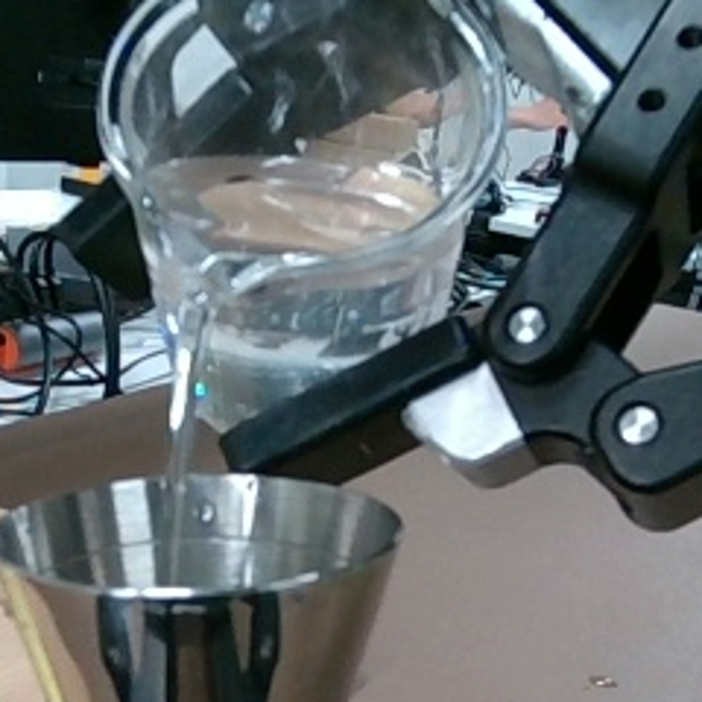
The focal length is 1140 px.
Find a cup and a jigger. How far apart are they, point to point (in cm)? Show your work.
Cup: pixel (302, 109), depth ≈ 17.2 cm
Jigger: pixel (197, 621), depth ≈ 10.8 cm
Offset across the image ≈ 7.3 cm
Depth offset = 17.2 - 10.8 = 6.4 cm
Straight-line distance = sqrt(offset across the image^2 + depth offset^2) = sqrt(7.3^2 + 6.4^2) = 9.7 cm
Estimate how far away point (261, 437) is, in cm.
17.3
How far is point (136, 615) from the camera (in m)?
0.11
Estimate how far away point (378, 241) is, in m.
0.16
